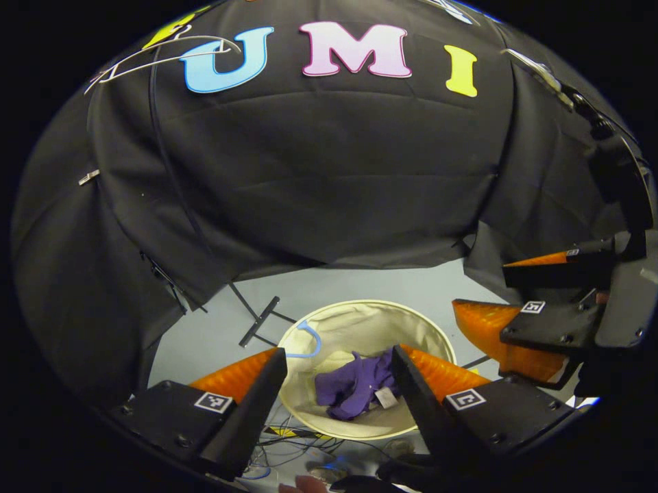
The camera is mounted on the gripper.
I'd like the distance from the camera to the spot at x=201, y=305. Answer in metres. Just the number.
1.075

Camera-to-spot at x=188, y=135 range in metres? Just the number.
0.524

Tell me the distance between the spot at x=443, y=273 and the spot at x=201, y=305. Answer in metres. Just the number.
1.364

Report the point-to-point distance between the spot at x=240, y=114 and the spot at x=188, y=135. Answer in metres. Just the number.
0.195

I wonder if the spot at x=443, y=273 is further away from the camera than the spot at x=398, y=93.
Yes

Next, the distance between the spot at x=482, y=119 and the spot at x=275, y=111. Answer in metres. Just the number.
0.760

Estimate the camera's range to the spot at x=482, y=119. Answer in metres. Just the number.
0.554

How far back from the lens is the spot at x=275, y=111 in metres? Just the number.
0.526

